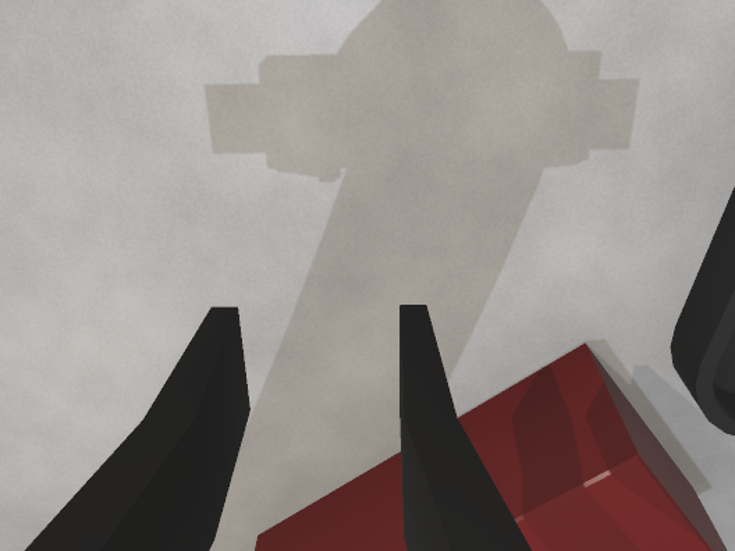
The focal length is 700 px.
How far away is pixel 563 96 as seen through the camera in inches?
7.40

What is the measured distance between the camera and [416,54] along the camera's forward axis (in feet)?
0.60

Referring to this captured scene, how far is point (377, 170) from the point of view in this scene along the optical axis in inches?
7.80

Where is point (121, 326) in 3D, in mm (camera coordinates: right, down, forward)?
(-78, 16, 223)

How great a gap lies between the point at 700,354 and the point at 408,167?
0.328ft

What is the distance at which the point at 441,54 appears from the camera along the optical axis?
0.18 m

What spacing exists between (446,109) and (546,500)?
0.351 ft

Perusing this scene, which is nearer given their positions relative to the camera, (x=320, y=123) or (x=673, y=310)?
(x=320, y=123)

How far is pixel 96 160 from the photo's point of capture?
0.20 m

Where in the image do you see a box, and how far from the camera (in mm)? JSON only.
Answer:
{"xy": [560, 502], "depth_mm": 180}

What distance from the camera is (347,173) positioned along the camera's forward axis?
0.652 feet

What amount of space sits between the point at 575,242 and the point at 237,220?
100 millimetres

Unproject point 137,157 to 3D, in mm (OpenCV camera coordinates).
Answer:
(-65, -33, 198)

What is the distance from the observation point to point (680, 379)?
0.744 feet

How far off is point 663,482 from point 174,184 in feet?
0.51

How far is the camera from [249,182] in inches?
7.90
